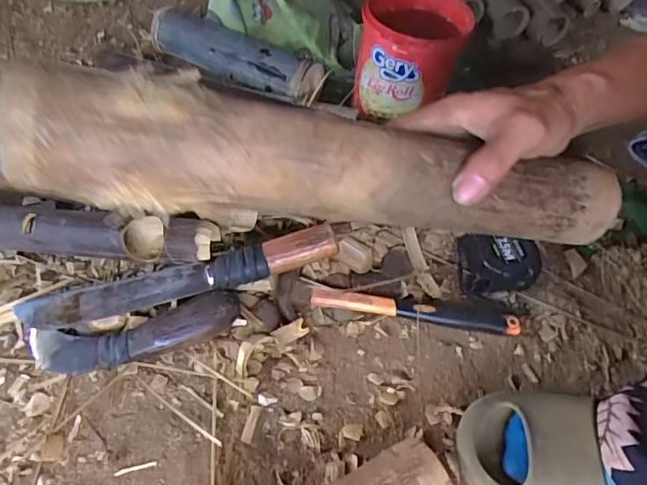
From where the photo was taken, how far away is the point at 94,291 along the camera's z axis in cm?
52.9

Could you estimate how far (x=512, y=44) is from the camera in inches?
35.98

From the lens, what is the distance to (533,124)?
0.317m

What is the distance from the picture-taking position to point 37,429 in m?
0.471

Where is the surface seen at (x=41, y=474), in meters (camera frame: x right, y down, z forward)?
(-0.255, 0.211, 0.449)

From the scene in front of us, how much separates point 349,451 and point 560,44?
31.23 inches

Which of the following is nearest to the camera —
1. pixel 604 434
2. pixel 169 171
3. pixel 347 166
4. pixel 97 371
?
pixel 169 171

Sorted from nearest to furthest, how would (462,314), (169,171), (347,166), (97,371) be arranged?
(169,171)
(347,166)
(97,371)
(462,314)

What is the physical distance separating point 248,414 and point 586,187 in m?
0.355

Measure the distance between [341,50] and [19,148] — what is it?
0.654 metres

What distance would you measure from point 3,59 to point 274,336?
0.631m

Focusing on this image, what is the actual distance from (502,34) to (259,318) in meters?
0.687

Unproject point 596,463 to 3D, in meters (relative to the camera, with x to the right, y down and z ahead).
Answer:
(0.230, 0.187, 0.445)

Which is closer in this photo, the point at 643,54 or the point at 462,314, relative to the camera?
the point at 643,54

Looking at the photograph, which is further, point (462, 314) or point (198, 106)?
point (462, 314)

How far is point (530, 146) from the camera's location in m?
0.318

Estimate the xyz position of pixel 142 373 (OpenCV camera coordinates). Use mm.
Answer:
(-185, 134, 512)

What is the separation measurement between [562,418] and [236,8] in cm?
67.4

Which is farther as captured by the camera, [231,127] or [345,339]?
[345,339]

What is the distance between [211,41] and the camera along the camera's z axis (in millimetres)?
740

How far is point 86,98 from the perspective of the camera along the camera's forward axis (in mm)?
241

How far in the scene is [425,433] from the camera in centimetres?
50.1

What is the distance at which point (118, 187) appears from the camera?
26.1 cm
